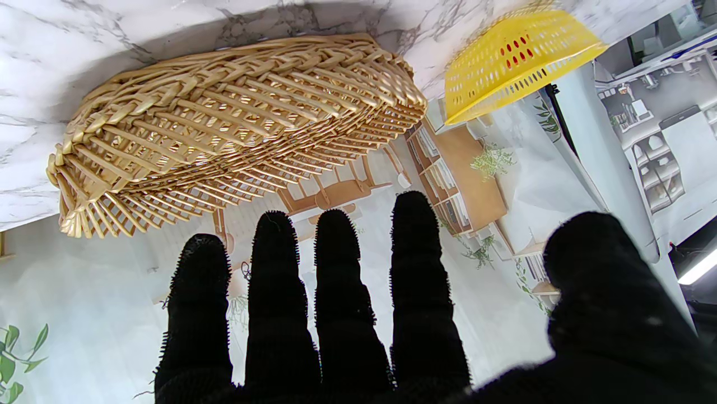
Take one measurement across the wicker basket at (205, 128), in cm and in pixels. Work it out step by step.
Actual size ~ 26.4 cm
Edge pixels: (49, 177), (412, 73)
Size in the image = sqrt((412 - 49)**2 + (177 - 73)**2) = 378 px
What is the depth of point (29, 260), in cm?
52.8
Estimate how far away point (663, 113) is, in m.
2.026
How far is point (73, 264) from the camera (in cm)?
54.6
